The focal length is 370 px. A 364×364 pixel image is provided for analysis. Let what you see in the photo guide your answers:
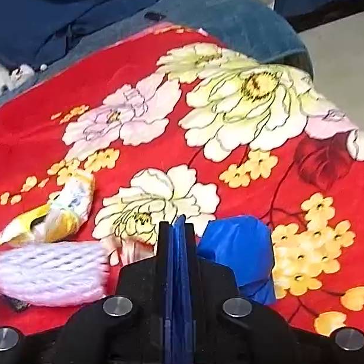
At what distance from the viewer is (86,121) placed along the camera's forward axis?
46.8cm

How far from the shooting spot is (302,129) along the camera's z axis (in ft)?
0.93

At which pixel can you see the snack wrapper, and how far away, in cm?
(54,214), 29.2 cm

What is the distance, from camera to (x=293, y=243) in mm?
227

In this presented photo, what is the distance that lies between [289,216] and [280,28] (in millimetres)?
791

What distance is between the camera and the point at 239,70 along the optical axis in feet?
1.25

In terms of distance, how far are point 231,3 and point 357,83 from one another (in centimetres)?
63.4

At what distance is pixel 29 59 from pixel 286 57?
1.01m

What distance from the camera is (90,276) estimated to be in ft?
0.77

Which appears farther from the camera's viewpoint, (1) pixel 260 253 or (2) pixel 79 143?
(2) pixel 79 143

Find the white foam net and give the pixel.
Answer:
(36, 269)

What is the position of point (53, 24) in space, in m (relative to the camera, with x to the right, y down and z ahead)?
(-0.559, -0.672, 1.396)

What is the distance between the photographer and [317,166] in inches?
9.98

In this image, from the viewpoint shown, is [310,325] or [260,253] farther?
[310,325]

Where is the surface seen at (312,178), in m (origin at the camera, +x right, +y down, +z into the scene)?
(0.094, -0.001, 0.250)

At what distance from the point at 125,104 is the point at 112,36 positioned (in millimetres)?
855

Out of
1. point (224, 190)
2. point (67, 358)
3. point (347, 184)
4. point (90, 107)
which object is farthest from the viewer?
point (90, 107)

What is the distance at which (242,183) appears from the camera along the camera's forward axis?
0.937 ft

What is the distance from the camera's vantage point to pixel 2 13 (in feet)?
4.42

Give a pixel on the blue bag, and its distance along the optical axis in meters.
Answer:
[240,259], 0.133 meters
